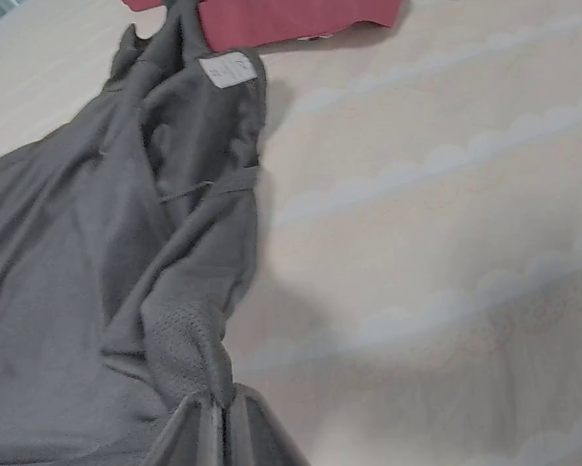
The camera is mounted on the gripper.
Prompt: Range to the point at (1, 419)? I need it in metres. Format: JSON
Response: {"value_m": 0.160}

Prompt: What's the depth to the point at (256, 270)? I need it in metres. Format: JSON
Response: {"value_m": 0.184}

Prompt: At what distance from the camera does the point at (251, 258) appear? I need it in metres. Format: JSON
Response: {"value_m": 0.182}

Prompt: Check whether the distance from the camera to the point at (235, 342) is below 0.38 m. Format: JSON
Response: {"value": true}

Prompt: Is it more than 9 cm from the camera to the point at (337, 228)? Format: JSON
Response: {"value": true}

